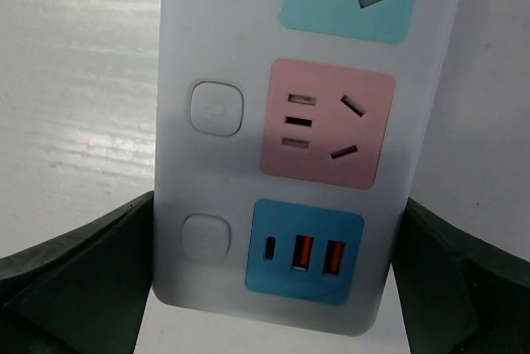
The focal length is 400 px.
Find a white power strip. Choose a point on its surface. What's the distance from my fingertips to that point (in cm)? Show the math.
Where the fingertips would meet: at (274, 201), depth ≈ 14.9 cm
White power strip: at (306, 18), depth ≈ 9.7 cm
Ahead = object depth - fingertip depth = 9.7 - 14.9 = -5.2 cm
Right of the fingertips ≈ 1.0 cm
Down from the fingertips ≈ -5.1 cm
Straight-line distance = √(ahead² + right² + down²) = √((-5.2)² + 1.0² + (-5.1)²) = 7.4 cm
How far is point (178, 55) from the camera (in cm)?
10.2
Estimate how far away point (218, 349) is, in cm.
17.4
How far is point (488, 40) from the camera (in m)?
0.124
